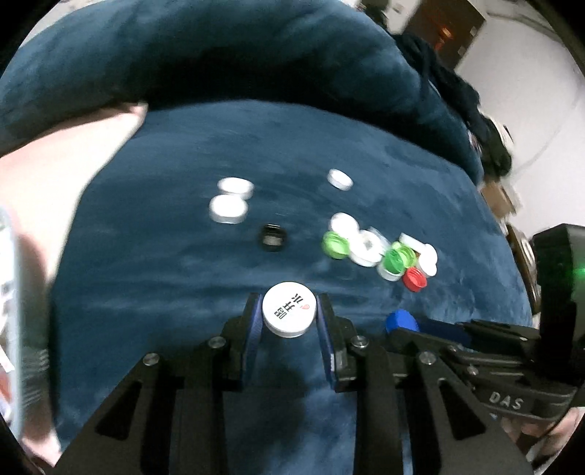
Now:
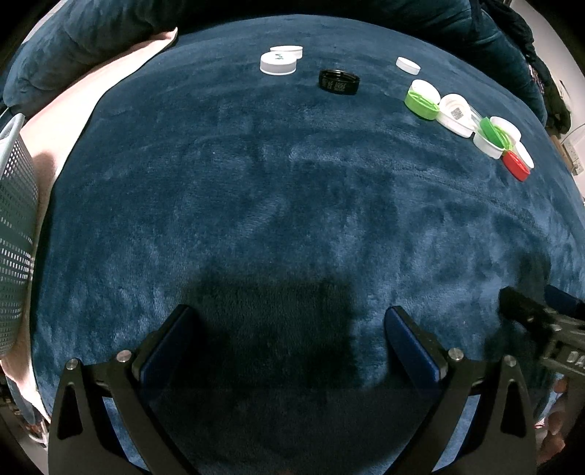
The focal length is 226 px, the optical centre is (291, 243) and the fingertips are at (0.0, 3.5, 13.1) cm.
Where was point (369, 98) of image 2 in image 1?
[293, 250]
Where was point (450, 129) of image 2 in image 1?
[357, 263]
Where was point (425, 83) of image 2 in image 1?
[344, 216]
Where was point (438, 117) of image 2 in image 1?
[349, 254]
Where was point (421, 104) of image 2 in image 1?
[335, 248]
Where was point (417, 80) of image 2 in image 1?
[339, 213]
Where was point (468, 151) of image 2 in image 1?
[368, 282]
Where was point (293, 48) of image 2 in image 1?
[241, 189]
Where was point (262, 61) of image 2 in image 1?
[214, 209]
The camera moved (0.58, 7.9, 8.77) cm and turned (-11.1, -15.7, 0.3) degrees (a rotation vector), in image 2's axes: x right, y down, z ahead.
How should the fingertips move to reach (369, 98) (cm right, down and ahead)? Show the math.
Same point in image 1: (293, 250)
Lens distortion: too large to triangulate
Depth by eye ≈ 15.1 cm
Right of the camera ≈ 6.5 cm
Down from the camera ≈ -12.0 cm
From the fingertips = (right, down, depth) - fingertips = (6.5, -12.0, 15.1) - (0.0, 3.5, 13.1) = (6.5, -15.5, 2.0) cm
If I closed now, would that point be between the fingertips? no
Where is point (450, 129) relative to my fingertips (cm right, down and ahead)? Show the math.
Same point in image 1: (357, 263)
Lens distortion: too large to triangulate
Depth by eye ≈ 14.4 cm
Right of the camera ≈ 14.2 cm
Down from the camera ≈ -10.1 cm
From the fingertips = (right, down, depth) - fingertips = (14.2, -10.1, 14.4) - (0.0, 3.5, 13.1) = (14.2, -13.6, 1.3) cm
If I closed now, would that point be between the fingertips? no
